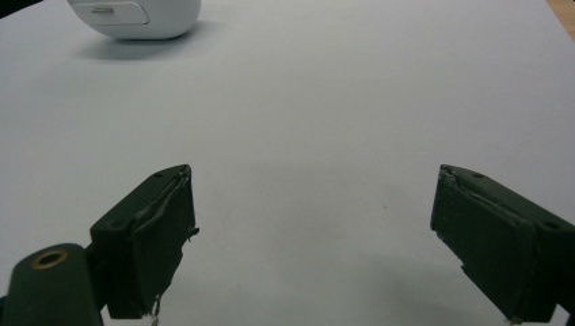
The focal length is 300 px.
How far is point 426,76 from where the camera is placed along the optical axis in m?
0.22

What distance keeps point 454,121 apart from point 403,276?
4.32 inches

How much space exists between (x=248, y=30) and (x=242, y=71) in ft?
0.28

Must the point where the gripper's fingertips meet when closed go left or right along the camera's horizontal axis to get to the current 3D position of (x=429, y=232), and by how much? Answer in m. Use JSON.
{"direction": "right", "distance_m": 0.056}

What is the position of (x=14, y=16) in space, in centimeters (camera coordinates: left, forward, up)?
(39.1, 42.3, 20.9)

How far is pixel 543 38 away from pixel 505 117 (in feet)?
0.39

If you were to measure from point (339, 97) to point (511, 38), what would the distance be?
0.16 meters

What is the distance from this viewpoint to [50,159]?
0.20 meters

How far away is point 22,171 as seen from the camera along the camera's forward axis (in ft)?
0.63

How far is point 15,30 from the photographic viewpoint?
388 millimetres

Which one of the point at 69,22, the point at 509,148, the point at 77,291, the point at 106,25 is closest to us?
the point at 77,291

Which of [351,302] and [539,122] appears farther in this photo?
[539,122]

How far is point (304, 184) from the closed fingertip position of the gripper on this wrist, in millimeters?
49

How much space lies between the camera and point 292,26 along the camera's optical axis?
307 millimetres

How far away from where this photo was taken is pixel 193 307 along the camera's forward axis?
0.400 ft

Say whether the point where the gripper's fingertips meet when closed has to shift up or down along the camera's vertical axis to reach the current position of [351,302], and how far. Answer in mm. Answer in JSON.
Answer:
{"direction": "down", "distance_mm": 49}

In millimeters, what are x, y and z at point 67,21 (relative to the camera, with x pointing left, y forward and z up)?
(300, 399, 193)

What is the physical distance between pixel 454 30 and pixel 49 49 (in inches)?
16.86

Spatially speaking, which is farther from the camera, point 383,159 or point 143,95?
point 143,95

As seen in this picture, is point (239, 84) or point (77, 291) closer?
point (77, 291)

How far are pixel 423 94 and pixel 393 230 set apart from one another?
0.370 feet

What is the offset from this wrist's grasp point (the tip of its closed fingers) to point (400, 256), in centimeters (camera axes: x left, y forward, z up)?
(-4.1, 1.6, -3.4)

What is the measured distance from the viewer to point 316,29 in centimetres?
29.6

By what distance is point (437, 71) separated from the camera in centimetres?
22.1

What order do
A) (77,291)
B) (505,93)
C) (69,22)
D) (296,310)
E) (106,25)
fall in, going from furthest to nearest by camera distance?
(69,22)
(106,25)
(505,93)
(296,310)
(77,291)

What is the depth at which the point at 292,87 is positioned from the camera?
0.23 metres

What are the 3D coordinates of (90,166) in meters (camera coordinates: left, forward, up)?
(0.127, 0.189, -0.002)
